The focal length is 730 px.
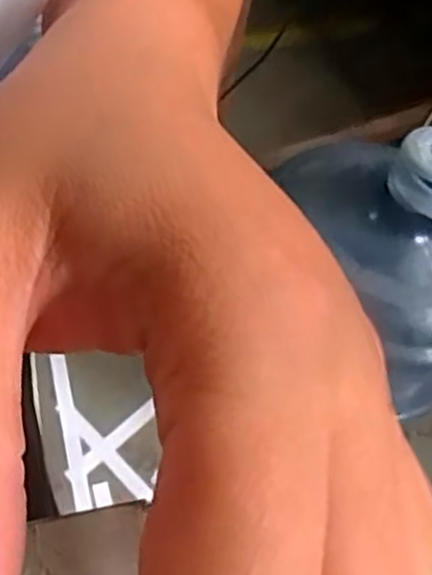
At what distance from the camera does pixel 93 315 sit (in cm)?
10.8

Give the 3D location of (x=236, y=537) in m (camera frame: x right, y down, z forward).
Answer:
(0.002, 0.027, 0.086)

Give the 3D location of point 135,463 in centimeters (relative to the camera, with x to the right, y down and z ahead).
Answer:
(-10.1, 21.1, 93.2)

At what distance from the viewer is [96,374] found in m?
0.963

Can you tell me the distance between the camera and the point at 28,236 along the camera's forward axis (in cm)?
10.4

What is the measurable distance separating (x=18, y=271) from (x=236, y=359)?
35mm

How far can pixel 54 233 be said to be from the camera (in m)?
0.105

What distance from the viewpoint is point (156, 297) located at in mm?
96

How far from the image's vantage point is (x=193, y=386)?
3.62 inches

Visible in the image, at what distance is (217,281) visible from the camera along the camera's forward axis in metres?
0.093

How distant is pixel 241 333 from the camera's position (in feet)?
0.298

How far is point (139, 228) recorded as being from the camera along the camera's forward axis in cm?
9.9

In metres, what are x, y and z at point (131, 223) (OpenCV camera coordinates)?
(-0.012, -0.009, 0.100)
